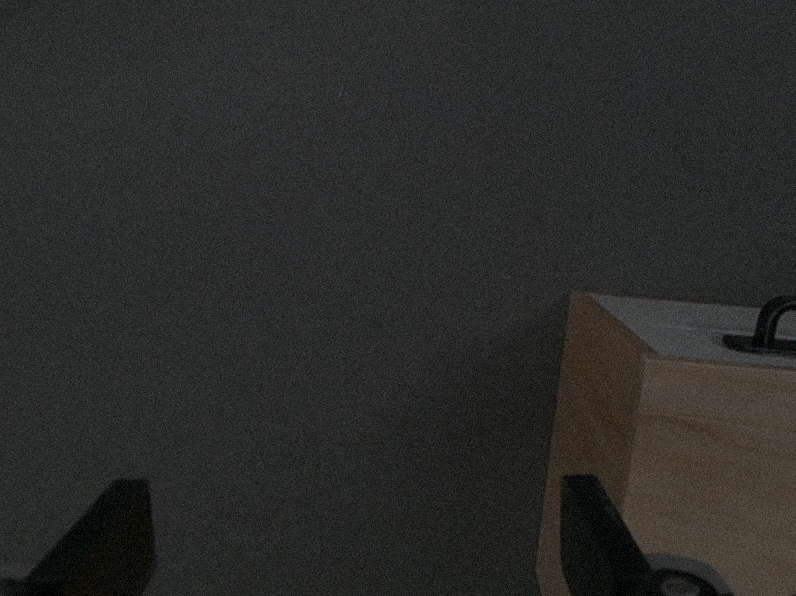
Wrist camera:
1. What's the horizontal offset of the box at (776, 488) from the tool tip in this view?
21.9 cm right
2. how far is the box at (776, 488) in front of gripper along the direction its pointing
Approximately 21.9 cm
